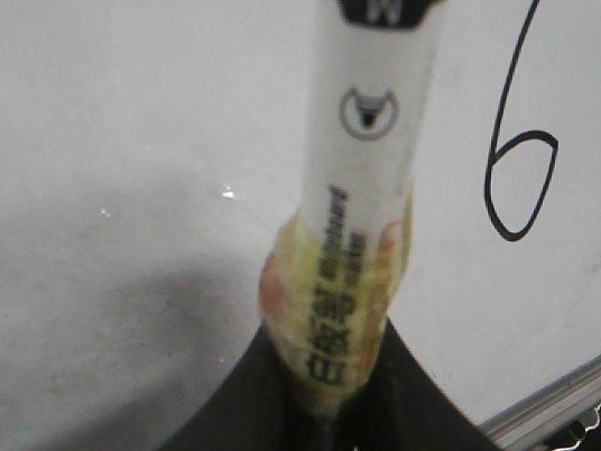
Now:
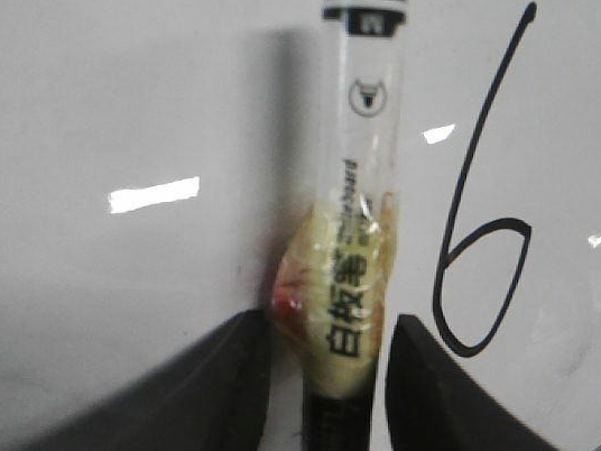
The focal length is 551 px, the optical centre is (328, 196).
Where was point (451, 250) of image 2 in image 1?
[497, 150]
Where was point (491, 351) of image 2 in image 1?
[529, 240]
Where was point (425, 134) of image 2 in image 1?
[478, 49]
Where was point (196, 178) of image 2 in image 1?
hidden
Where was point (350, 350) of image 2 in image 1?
moved
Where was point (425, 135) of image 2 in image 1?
[478, 50]
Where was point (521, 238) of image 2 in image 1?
[551, 149]
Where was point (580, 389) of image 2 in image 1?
out of view
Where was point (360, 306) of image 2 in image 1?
moved
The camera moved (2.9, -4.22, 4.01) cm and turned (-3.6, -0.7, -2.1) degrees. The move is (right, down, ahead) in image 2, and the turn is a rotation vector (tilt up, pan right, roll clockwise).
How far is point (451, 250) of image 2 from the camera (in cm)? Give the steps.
Same point in image 1: (497, 150)
Lens distortion: small
Without the rotation = (497, 150) rotated by (3.6, 0.7, 2.1) degrees = (508, 121)
Parallax in y = 121 − 250 = -129 px
Pixels from centre = 121 − 196 = -75 px
Depth = (focal length × move down − pixels from centre × move ahead) ÷ parallax = (551 × (-4.22) − (-75) × 4.01) ÷ (-129) = (-2325.22 − (-300.75)) ÷ (-129) = -2024.47 ÷ (-129) = 15.7 cm
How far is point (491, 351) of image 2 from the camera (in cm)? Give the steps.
Same point in image 1: (529, 240)
Lens distortion: small
Without the rotation = (529, 240) rotated by (3.6, 0.7, 2.1) degrees = (535, 213)
Parallax in y = 213 − 351 = -138 px
Pixels from centre = 213 − 196 = 17 px
Depth = (focal length × move down − pixels from centre × move ahead) ÷ parallax = (551 × (-4.22) − 17 × 4.01) ÷ (-138) = (-2325.22 − 68.17) ÷ (-138) = -2393.39 ÷ (-138) = 17.3 cm
